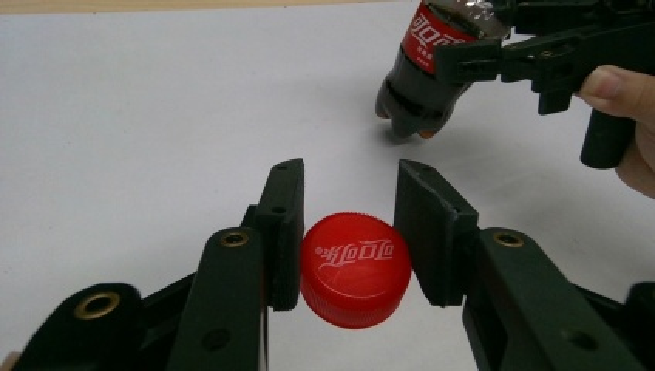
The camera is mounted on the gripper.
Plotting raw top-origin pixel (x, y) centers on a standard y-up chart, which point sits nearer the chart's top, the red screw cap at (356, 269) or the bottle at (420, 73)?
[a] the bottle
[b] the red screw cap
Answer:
[b] the red screw cap
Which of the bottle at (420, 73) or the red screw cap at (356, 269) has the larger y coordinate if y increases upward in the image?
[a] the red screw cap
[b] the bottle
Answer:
[b] the bottle
